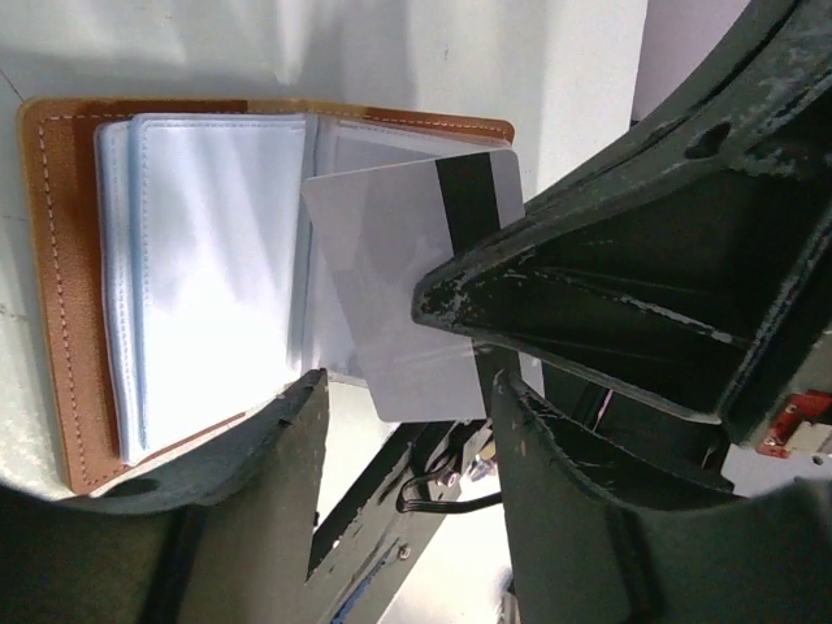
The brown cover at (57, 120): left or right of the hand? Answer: left
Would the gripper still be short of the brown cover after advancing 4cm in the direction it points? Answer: no
